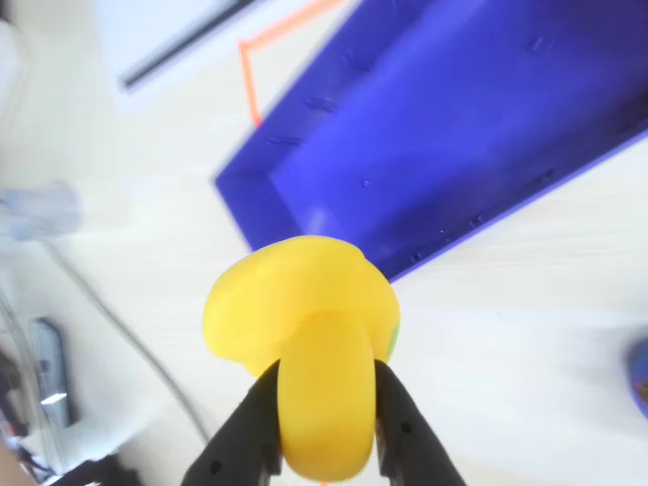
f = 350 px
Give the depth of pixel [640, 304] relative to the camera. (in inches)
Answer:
6.0 in
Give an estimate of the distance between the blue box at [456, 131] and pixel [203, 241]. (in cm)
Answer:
21.0 cm
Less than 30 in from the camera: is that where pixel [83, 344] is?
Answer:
Yes
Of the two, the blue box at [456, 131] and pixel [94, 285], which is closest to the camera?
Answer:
The blue box at [456, 131]
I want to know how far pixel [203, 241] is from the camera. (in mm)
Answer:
305 mm
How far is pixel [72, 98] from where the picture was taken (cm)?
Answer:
40.6 cm
